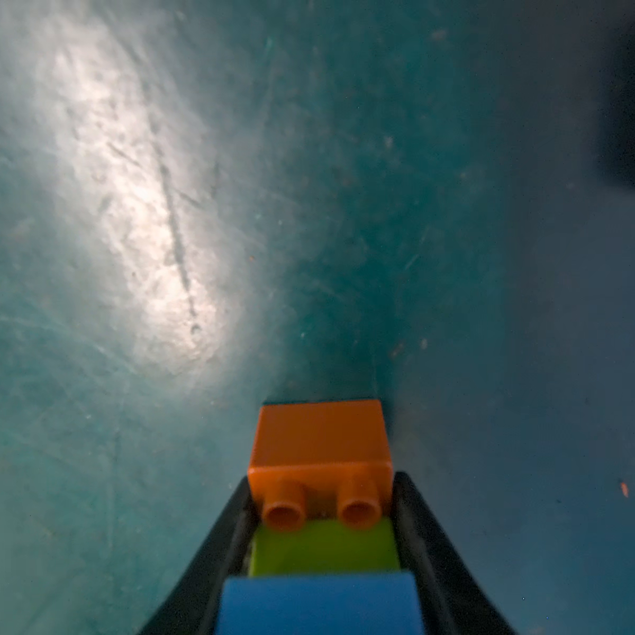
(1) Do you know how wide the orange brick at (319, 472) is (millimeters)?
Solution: 32 millimeters
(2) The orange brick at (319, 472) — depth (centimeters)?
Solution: 7.9 centimeters
